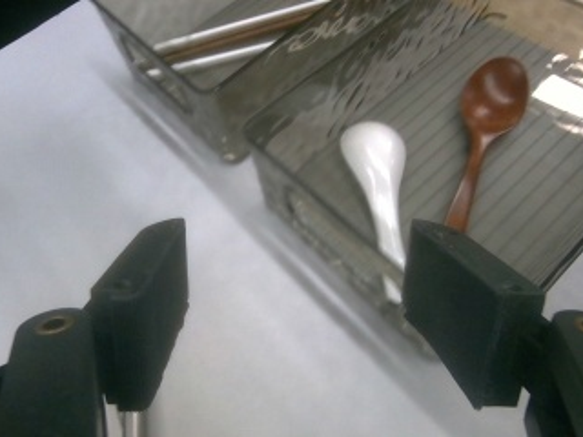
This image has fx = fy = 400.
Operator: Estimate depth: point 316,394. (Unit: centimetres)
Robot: Roughly 22.0 centimetres.
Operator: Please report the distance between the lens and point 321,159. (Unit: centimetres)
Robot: Roughly 28.7 centimetres.
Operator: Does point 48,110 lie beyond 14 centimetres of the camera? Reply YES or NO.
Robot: YES.
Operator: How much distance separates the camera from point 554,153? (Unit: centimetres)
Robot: Roughly 27.6 centimetres.
